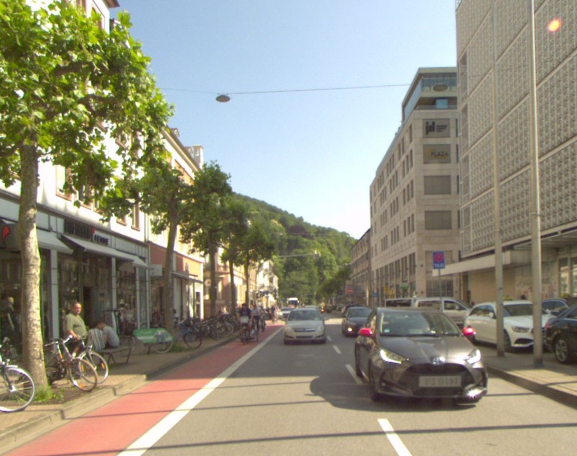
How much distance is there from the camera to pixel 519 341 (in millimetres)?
12525

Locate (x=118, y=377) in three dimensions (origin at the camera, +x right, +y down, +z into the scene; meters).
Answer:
(-4.01, 3.56, 11.14)

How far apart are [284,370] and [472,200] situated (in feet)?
103

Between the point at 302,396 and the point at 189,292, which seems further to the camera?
the point at 189,292

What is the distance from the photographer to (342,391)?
8636 mm

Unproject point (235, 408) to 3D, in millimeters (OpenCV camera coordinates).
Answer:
(-861, 3005, 7708)

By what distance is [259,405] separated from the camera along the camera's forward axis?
25.5 feet

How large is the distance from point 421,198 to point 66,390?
5494cm

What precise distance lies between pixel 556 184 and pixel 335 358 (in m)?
18.4

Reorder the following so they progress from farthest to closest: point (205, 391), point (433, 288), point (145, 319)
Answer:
1. point (433, 288)
2. point (145, 319)
3. point (205, 391)

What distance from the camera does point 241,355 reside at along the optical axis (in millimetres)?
16372

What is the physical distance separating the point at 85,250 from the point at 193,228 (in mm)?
7402

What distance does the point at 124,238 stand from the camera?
25351mm

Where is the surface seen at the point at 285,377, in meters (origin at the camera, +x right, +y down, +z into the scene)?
(-0.05, 3.48, 10.81)

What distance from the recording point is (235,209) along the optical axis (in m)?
24.0

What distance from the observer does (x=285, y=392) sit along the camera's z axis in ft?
28.8

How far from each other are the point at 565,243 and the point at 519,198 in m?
6.42

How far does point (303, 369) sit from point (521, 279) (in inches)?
981

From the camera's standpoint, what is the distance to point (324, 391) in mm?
8823

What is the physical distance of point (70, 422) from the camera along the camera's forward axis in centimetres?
714

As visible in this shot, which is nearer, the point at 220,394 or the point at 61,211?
the point at 220,394

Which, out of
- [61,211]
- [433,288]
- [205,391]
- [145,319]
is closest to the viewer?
[205,391]

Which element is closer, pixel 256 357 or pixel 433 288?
pixel 256 357
